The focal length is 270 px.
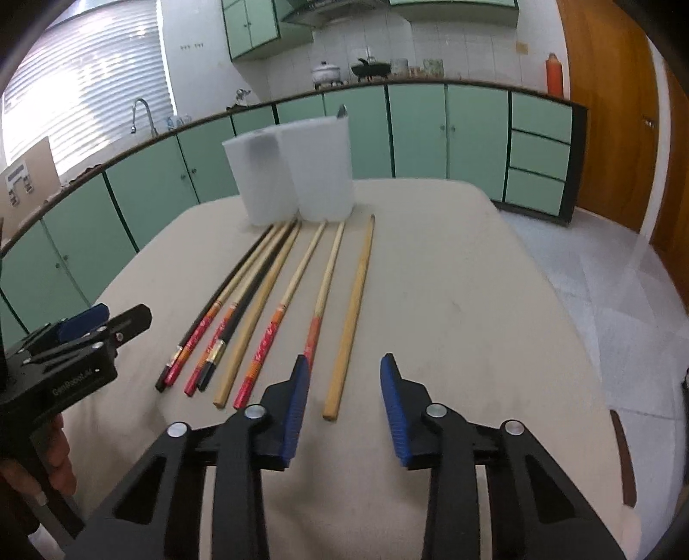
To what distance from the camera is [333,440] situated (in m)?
0.12

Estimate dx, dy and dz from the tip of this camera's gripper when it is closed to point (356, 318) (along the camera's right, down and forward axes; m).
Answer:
(0.007, -0.019, 0.054)

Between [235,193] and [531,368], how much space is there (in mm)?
1884

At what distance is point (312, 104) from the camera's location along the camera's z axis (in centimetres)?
151.0

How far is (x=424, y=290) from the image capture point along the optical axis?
196mm

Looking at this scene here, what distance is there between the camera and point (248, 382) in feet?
0.49

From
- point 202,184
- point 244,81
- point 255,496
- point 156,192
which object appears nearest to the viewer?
point 255,496

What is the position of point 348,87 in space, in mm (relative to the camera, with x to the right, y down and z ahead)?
(25, -1314, 1314)

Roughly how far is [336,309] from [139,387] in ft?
0.57

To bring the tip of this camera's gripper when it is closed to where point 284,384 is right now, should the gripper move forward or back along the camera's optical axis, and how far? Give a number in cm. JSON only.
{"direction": "back", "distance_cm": 3.4}

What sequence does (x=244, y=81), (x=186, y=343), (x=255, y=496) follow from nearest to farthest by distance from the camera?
(x=255, y=496), (x=186, y=343), (x=244, y=81)

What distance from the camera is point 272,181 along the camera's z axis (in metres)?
0.28

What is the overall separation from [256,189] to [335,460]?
0.29 metres

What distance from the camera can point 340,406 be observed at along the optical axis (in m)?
0.14

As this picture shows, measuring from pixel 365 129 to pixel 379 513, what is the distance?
71.52 inches

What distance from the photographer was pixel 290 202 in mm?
311

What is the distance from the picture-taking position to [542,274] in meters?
0.19

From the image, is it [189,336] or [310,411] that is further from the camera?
[189,336]

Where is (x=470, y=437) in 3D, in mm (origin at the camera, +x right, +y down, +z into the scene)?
(36, 41, 62)

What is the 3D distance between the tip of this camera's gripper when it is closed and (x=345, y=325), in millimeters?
51

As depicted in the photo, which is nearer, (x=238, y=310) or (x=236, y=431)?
(x=236, y=431)

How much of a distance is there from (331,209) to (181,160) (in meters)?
1.45

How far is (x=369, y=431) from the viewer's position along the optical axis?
0.12 meters

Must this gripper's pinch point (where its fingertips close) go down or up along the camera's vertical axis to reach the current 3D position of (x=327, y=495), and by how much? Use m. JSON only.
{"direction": "down", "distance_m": 0.058}

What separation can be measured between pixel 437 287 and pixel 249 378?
15.0cm

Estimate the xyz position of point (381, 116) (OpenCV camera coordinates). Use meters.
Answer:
(0.230, -1.097, 1.364)

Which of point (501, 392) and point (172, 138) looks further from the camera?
point (172, 138)
